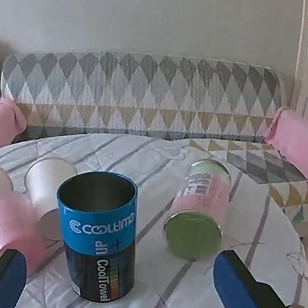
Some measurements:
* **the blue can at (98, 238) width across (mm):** 60
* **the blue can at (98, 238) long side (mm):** 121
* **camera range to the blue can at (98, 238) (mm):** 216
